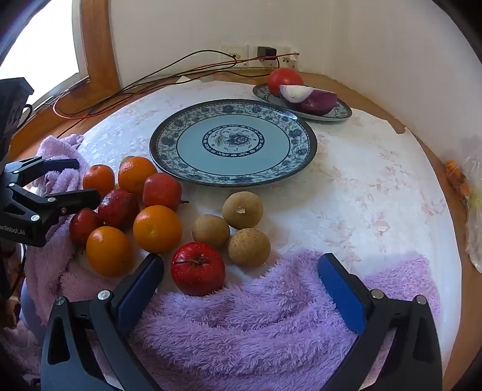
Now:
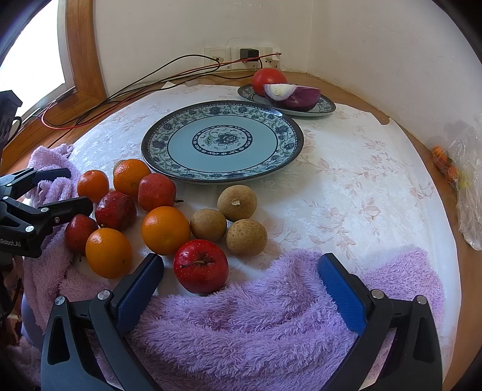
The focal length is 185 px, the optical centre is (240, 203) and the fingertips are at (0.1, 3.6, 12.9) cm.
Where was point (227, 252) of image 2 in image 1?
[228, 260]
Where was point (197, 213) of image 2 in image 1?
[199, 220]
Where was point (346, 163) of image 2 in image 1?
[359, 173]
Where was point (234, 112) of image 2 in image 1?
[248, 111]
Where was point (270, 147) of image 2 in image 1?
[282, 151]
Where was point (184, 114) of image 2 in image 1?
[196, 111]
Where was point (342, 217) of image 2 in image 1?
[350, 231]
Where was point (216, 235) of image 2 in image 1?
[217, 243]
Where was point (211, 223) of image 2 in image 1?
[213, 230]
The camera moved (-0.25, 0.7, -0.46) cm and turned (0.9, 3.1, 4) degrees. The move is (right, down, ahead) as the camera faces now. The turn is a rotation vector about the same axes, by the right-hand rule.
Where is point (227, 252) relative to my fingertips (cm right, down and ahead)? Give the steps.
In image 1: (228, 260)
Lens distortion: too large to triangulate
Estimated depth: about 11.7 cm
Right of the camera = (x - centre x) * depth / focal length = (227 - 240) * 11.7 / 185 = -0.8 cm
Down from the camera = (y - centre y) * depth / focal length = (252 - 203) * 11.7 / 185 = 3.1 cm
Offset = (right, down, depth) - fingertips = (-0.8, 3.1, 11.7) - (0.1, 3.6, 12.9) = (-0.9, -0.5, -1.2) cm
Would closing now pinch that exact spot? yes
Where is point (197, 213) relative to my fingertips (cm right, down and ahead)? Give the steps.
In image 1: (199, 220)
Lens distortion: small
With the camera's turn undone = (199, 220) rotated by (-0.9, -3.1, -4) degrees = (190, 226)
Parallax in y = 226 - 213 = 13 px
Pixels from centre = 226 - 203 = 23 px
Depth = (focal length * move down - pixels from centre * move ahead) / parallax = (185 * 0.7 - 23 * (-0.46)) / 13 = (129.5 - (-10.58)) / 13 = 140.08 / 13 = 10.8 cm
Right of the camera = (x - centre x) * depth / focal length = (197 - 240) * 10.8 / 185 = -2.5 cm
Down from the camera = (y - centre y) * depth / focal length = (213 - 203) * 10.8 / 185 = 0.6 cm
Offset = (right, down, depth) - fingertips = (-2.5, 0.6, 10.8) - (0.1, 3.6, 12.9) = (-2.6, -3.0, -2.1) cm
Would closing now pinch that exact spot? no
